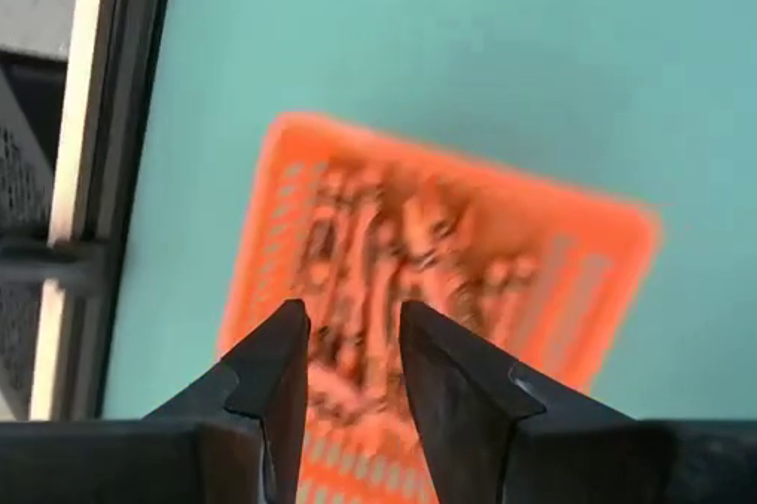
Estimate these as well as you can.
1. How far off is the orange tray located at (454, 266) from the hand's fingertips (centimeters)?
Roughly 8.8 cm
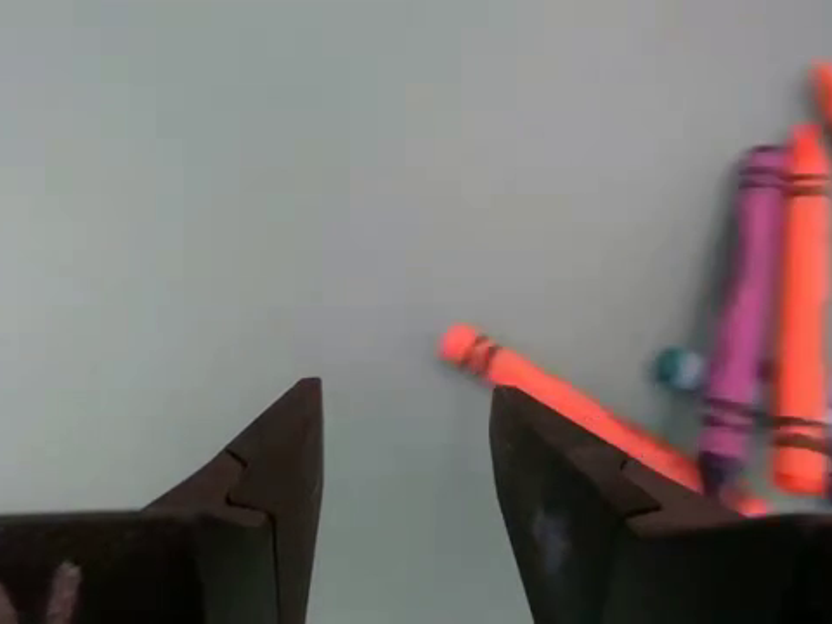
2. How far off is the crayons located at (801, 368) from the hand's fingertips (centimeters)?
Roughly 8.6 cm
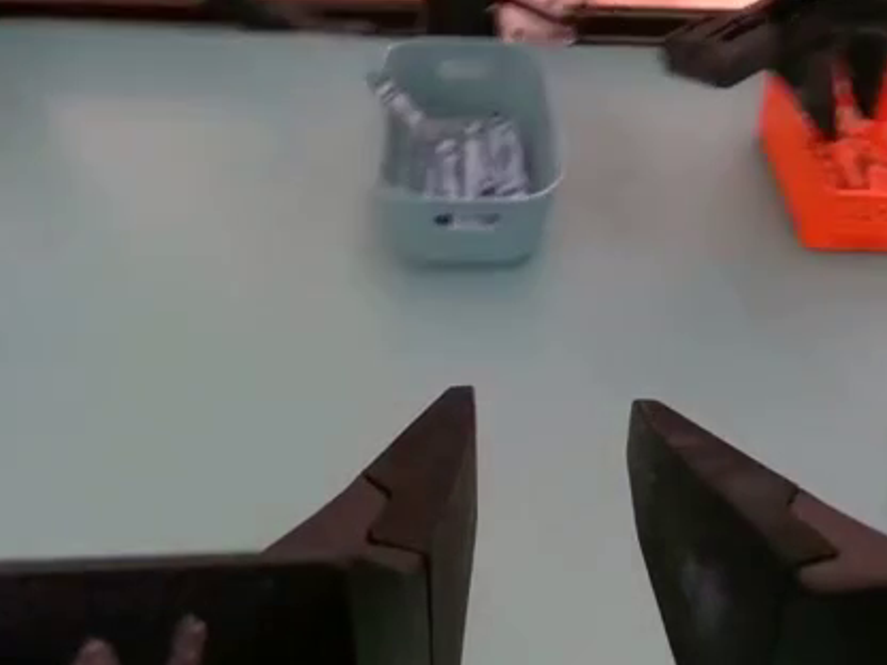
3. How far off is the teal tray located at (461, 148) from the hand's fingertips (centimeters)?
Roughly 34.7 cm
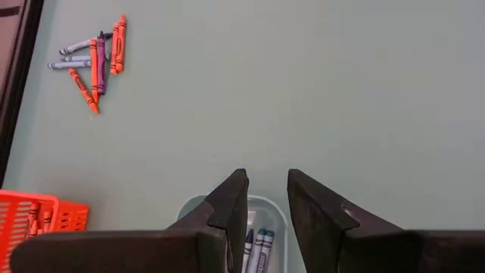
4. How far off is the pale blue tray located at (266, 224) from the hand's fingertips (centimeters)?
Roughly 16.9 cm
